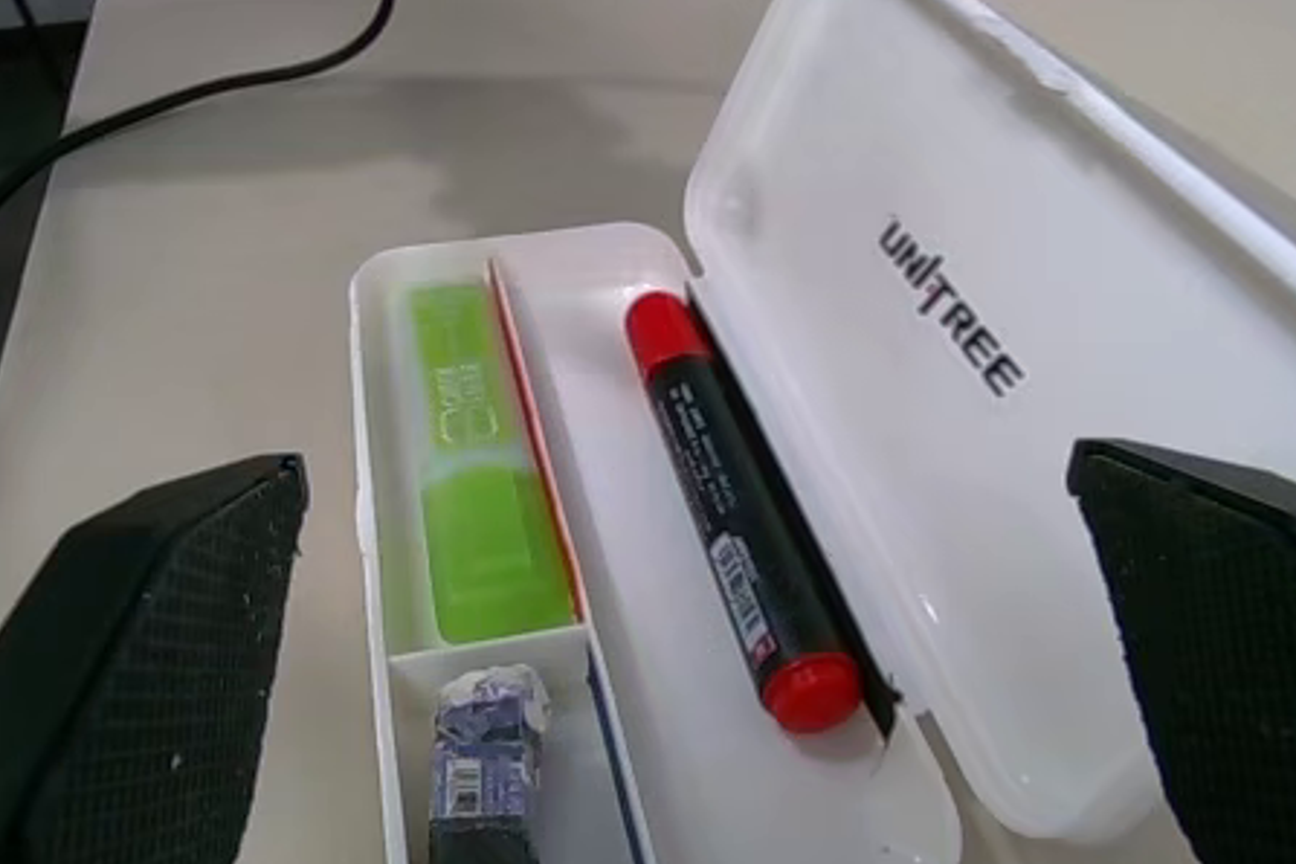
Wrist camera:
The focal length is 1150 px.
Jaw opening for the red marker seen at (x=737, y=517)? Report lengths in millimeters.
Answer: 16 mm.
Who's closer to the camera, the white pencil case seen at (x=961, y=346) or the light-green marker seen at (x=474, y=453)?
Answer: The white pencil case.
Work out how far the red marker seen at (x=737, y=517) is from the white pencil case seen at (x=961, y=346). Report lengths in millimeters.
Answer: 53 mm.
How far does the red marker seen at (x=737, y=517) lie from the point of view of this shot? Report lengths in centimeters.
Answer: 22.3 cm.
